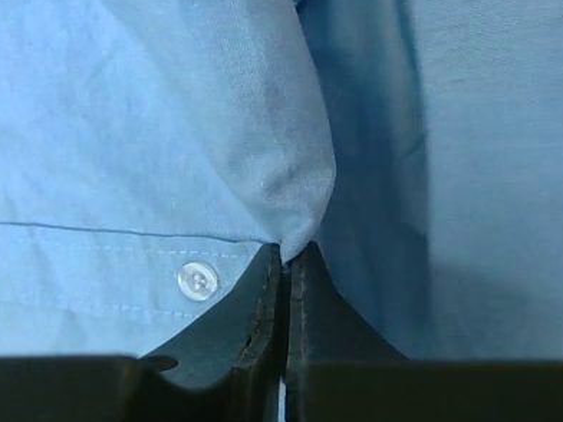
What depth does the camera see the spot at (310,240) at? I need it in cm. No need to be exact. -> 14 centimeters.
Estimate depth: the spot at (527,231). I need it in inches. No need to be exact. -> 5 inches.
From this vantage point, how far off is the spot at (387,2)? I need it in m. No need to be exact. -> 0.14 meters.
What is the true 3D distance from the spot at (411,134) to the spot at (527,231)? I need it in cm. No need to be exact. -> 4 centimeters.
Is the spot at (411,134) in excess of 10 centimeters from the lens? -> Yes.
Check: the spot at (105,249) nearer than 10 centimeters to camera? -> No.
